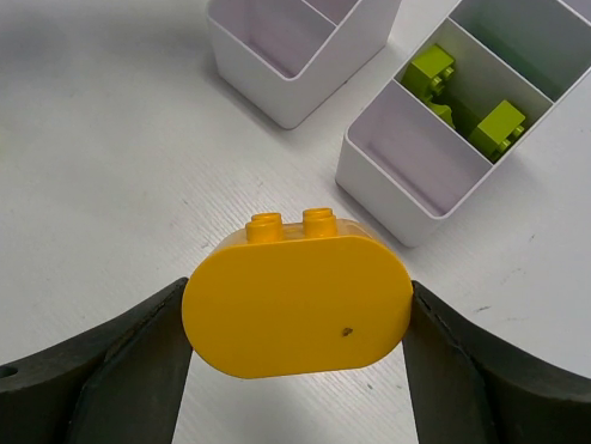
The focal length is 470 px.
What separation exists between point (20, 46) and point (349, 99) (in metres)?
0.295

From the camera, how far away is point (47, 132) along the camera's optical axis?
0.400 meters

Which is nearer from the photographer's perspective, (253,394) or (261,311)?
(261,311)

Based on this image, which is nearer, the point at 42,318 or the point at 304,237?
the point at 304,237

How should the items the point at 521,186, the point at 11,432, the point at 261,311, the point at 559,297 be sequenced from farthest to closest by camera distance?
1. the point at 521,186
2. the point at 559,297
3. the point at 261,311
4. the point at 11,432

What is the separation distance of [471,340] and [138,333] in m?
0.070

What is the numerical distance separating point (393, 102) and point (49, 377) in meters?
0.306

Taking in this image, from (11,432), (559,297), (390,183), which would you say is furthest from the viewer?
(559,297)

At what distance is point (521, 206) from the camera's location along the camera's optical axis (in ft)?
1.297

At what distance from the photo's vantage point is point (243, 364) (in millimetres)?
129

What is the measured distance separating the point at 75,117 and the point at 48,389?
38.7cm

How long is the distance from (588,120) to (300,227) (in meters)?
0.409

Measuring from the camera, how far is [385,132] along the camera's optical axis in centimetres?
36.9

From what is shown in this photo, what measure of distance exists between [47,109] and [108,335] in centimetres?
37.3

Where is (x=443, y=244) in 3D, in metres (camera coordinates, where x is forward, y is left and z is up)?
(0.380, -0.122, -0.019)

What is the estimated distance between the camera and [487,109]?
1.111 feet

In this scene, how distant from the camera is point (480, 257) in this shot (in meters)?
0.377

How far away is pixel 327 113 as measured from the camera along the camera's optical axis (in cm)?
41.9

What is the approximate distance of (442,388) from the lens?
0.097m

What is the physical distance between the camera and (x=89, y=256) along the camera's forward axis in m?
0.364

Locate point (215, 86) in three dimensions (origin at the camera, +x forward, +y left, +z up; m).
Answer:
(0.423, 0.070, 0.120)

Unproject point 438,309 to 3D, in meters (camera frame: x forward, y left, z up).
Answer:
(0.115, -0.036, -0.022)
